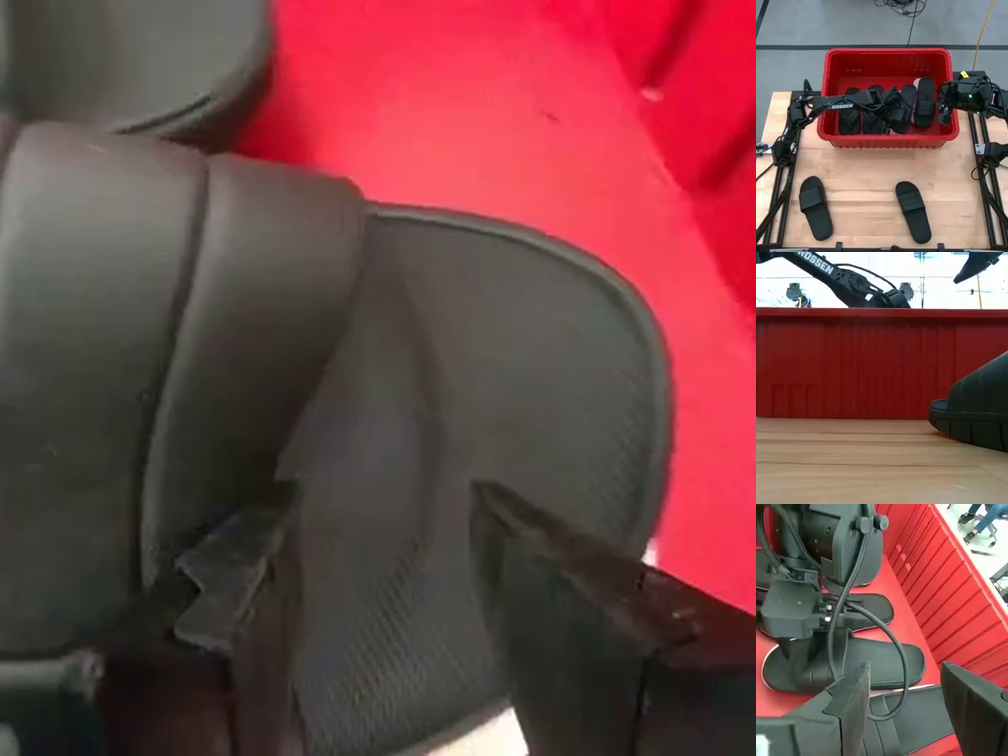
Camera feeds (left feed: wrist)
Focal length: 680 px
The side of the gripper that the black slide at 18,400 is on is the left.
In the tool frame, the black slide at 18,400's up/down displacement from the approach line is 2.6 centimeters up.
